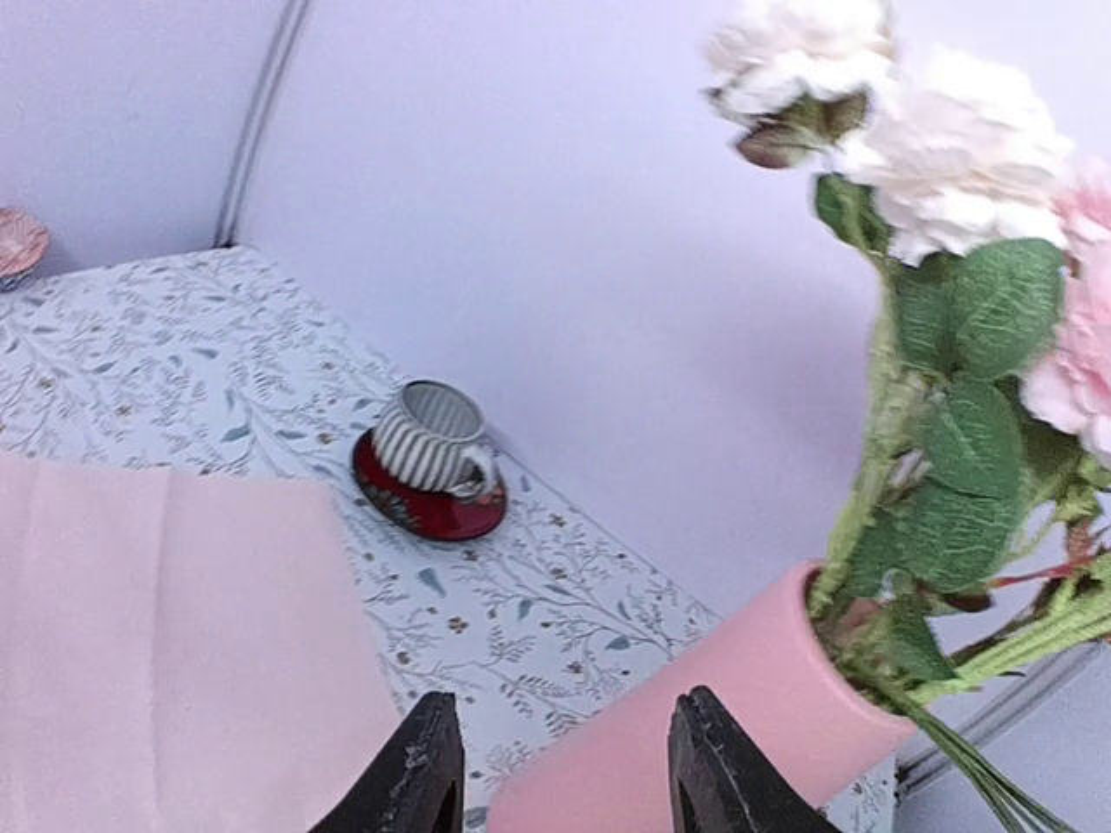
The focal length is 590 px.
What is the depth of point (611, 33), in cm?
49.2
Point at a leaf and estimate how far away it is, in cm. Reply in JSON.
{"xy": [1009, 285], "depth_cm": 11.1}
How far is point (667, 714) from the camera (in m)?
0.225
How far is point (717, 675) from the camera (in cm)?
21.2
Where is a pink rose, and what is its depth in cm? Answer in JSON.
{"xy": [1066, 391], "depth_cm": 10.6}
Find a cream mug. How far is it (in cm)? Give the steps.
Pixel: (429, 434)
Edges: (380, 419), (494, 457)
Size in pixels = sqrt((494 - 380)^2 + (457 - 419)^2) = 120 px
Physical size: about 10.8 cm
Depth = focal length * physical size / size in pixels = 590 * 10.8 / 120 = 53.1 cm
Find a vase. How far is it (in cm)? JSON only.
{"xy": [599, 781], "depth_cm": 24.2}
